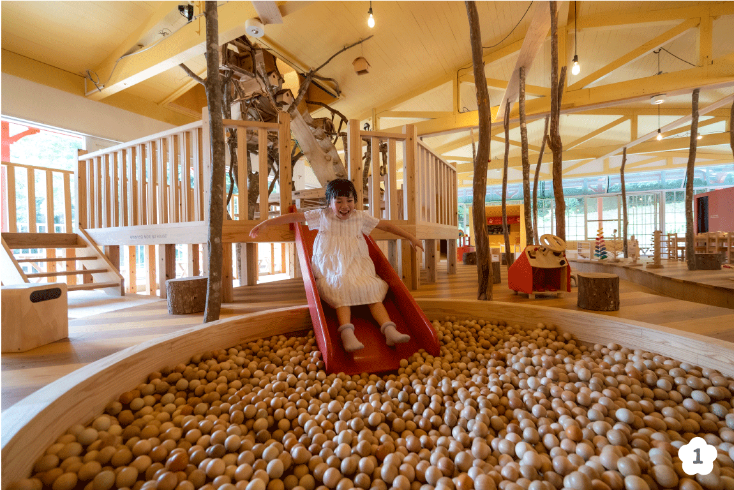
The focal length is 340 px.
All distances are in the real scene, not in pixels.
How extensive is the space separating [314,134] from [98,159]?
2.22 meters

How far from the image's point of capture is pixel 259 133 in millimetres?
2252

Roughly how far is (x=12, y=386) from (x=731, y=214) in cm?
979

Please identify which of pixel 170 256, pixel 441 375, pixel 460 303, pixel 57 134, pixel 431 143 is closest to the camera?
pixel 441 375

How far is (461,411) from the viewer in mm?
1058

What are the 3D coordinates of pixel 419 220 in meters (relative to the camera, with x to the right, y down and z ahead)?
(0.43, -0.20, 2.75)

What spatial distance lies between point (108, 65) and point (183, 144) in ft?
8.67

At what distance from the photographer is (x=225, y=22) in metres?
3.09

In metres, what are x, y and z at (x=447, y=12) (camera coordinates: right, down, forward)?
(1.12, -3.22, 4.71)

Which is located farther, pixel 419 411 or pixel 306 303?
pixel 306 303

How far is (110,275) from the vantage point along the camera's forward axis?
3.16m

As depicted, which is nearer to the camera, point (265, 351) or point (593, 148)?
point (265, 351)

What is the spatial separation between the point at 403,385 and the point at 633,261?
17.8 ft

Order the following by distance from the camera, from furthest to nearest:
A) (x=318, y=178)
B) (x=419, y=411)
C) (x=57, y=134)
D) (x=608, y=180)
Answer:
(x=608, y=180) → (x=57, y=134) → (x=318, y=178) → (x=419, y=411)

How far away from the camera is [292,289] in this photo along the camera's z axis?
2.87m

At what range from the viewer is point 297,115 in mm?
3457

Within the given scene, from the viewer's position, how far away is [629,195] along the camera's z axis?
11.7 m

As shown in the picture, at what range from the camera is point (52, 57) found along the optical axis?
3838 millimetres

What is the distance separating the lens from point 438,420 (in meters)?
1.04

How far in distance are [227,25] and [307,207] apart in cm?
182

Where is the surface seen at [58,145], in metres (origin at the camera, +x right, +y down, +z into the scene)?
(-4.00, -1.29, 4.41)

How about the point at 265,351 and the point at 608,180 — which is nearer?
the point at 265,351

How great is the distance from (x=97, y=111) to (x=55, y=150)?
0.74 m
